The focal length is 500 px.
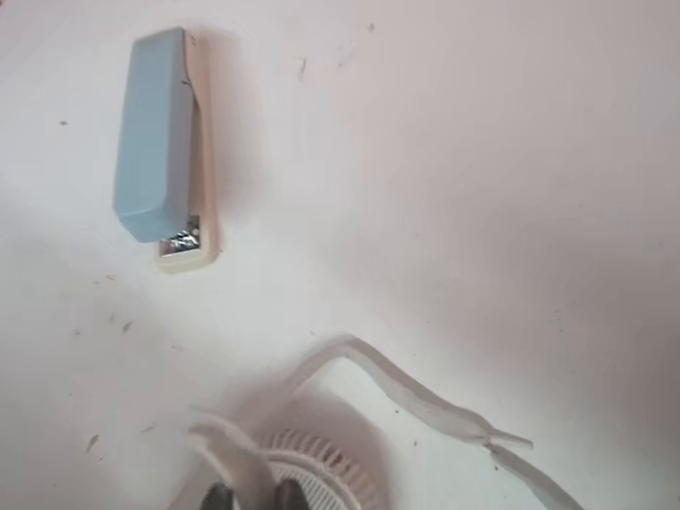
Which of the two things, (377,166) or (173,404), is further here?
(377,166)

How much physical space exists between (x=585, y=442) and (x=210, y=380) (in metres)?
0.19

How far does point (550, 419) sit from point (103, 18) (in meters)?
0.41

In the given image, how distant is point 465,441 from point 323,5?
0.919 feet

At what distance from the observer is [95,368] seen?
29.2 centimetres

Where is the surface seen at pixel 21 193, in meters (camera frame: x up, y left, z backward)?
(0.043, 0.240, -0.342)

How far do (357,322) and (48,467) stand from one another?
0.647 feet

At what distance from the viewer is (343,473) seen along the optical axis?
0.24m

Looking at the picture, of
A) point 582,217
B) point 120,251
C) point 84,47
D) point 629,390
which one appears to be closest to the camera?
point 629,390

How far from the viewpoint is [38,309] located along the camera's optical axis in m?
0.31

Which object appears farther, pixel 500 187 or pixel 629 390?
pixel 500 187

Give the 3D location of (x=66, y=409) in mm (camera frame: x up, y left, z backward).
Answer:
(-88, 167, -286)

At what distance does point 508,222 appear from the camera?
0.29 metres

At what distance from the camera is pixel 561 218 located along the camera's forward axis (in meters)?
0.29

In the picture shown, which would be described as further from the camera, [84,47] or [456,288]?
[84,47]

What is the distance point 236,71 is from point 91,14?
16.2 cm

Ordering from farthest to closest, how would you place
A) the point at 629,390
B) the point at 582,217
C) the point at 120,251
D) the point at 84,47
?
the point at 84,47
the point at 120,251
the point at 582,217
the point at 629,390

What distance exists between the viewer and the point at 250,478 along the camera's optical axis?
0.09m

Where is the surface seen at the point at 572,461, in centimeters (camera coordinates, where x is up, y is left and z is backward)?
(-8.6, -10.1, -25.1)

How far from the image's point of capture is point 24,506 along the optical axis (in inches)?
10.69

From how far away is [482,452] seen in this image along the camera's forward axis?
10.06 inches

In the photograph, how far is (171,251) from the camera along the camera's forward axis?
29.7 cm

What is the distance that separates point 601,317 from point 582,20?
6.76 inches
